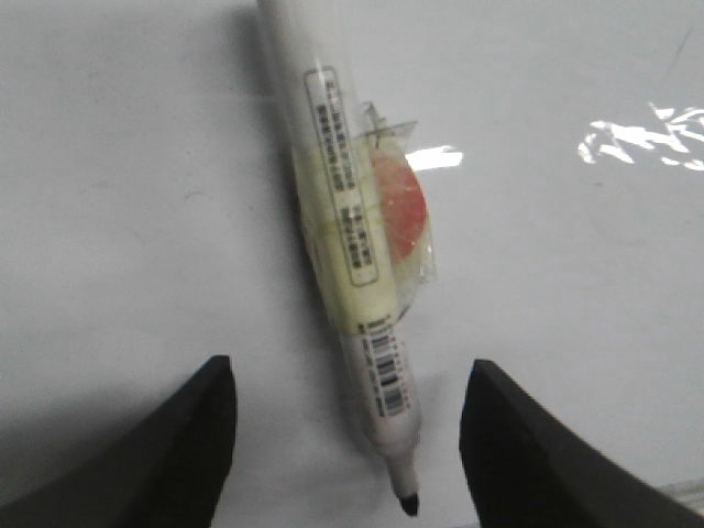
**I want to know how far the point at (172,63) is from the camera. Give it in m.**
~0.120 m

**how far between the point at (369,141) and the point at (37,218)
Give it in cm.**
~7.6 cm

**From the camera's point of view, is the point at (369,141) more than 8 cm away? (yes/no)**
yes

